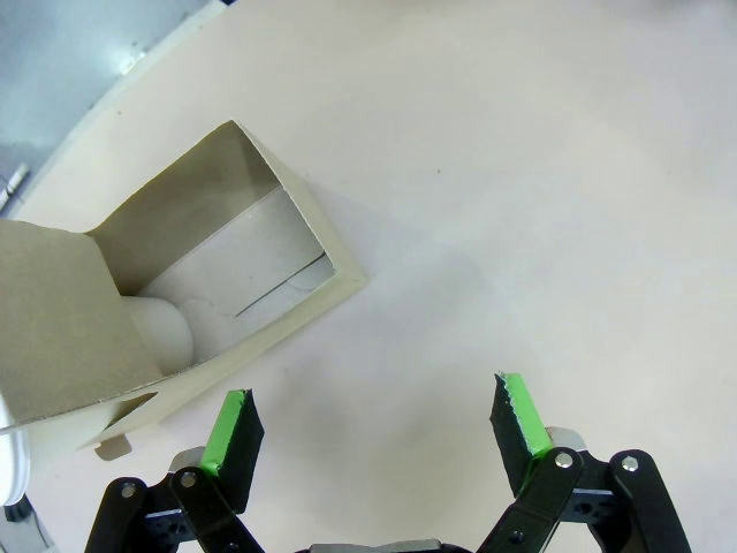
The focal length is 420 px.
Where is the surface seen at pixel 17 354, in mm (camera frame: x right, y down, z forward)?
(-113, 23, 99)

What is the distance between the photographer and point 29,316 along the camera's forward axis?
0.112 metres

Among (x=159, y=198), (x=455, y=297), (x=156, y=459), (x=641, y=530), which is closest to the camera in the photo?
(x=641, y=530)

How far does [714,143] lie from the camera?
0.216 metres

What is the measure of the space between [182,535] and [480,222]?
216mm

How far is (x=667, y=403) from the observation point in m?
0.213

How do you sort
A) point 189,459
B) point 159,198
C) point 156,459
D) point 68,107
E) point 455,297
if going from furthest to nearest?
point 68,107, point 156,459, point 455,297, point 159,198, point 189,459

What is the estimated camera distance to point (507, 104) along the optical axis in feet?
0.794

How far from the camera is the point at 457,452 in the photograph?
232 mm

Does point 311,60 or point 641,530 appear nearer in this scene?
point 641,530

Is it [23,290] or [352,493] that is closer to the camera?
[23,290]

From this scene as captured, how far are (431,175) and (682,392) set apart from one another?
0.219 meters

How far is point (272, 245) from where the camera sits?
0.258 metres

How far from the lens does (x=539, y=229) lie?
23.4 cm

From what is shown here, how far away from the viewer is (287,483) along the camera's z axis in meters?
0.246

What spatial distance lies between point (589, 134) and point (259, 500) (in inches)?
12.80

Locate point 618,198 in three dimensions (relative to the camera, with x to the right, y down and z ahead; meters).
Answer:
(0.158, -0.053, 0.227)

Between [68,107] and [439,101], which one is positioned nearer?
[439,101]

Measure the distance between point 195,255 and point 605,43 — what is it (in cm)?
33.0

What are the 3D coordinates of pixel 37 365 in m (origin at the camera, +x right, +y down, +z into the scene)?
(-0.109, 0.027, 0.104)

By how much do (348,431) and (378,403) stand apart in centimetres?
2.6

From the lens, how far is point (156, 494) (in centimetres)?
8.9

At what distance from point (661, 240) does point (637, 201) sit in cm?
3.0
